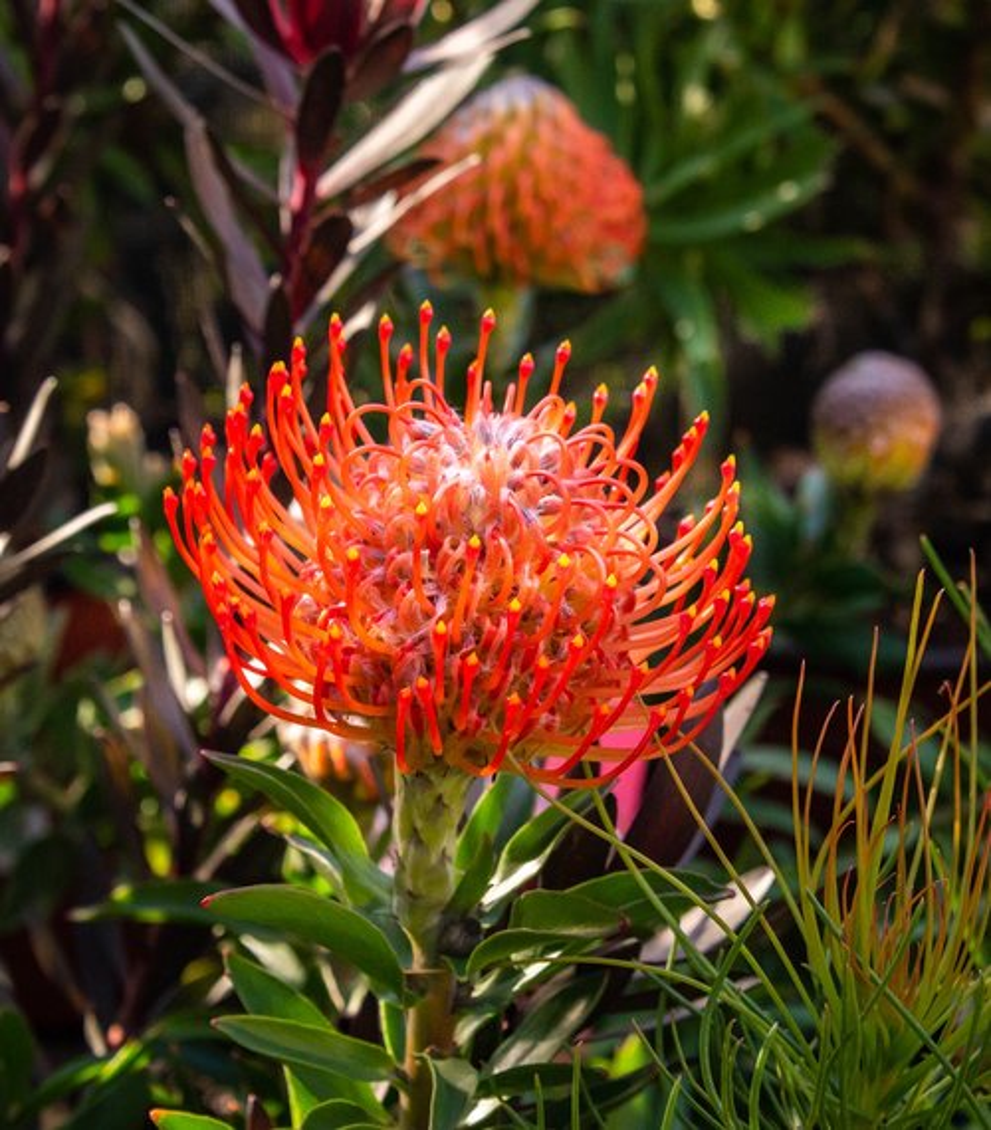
### Is the thick flower stem at (x=427, y=916) in excess of 1000 mm from the lens?
Nope

### What's the range from the camera to the green leaf at (x=314, y=926)?
436 mm

### Can you see whether the protea flower head at (x=468, y=571) or the dark red leaf at (x=320, y=108) is farther from the camera?
The dark red leaf

### Distance of the spot at (x=337, y=841) from the lens?
456 mm

### How far is the dark red leaf at (x=320, y=108) away from the green leaf at (x=314, y=926)?
201 mm

### What's the z-distance of the spot at (x=546, y=734) from the camera?
423 mm

### Next, the distance between the thick flower stem at (x=427, y=916) and the protea flower head at (x=468, y=571).
82 mm

